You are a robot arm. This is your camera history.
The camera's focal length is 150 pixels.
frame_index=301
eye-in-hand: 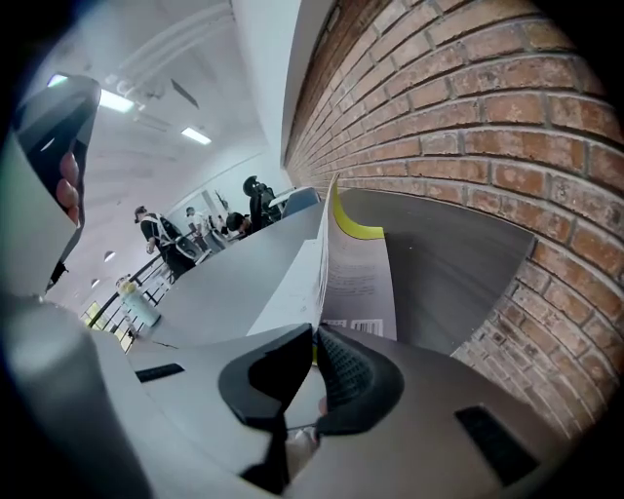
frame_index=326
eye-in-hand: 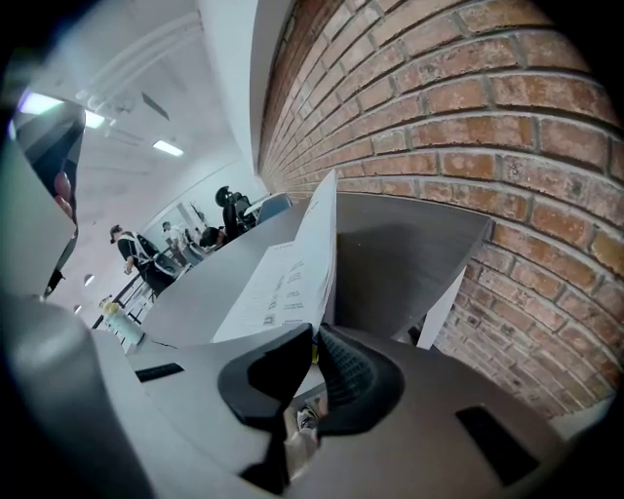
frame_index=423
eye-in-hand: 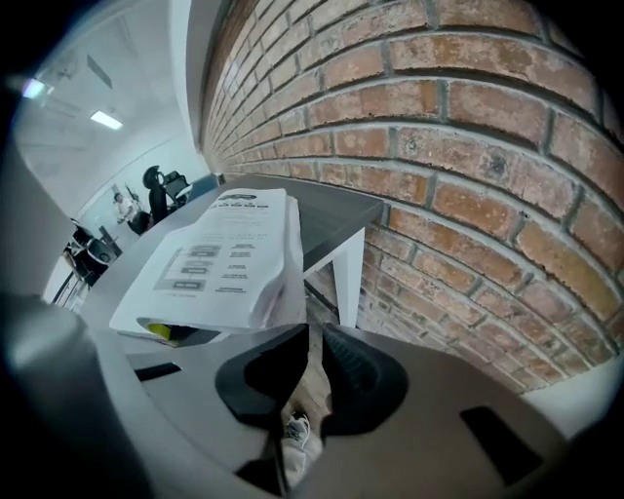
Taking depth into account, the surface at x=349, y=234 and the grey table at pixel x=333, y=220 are 0.03 meters apart.
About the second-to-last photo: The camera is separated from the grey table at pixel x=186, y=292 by 0.42 meters.
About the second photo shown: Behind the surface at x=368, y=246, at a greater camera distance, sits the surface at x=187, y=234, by 2.90 meters.
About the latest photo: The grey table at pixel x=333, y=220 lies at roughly 0.19 meters from the camera.
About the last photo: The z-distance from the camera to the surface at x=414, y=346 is 0.07 meters.
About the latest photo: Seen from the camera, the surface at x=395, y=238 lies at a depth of 0.24 meters.
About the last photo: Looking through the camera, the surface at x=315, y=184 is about 0.33 meters away.
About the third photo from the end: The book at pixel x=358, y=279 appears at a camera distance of 0.19 meters.
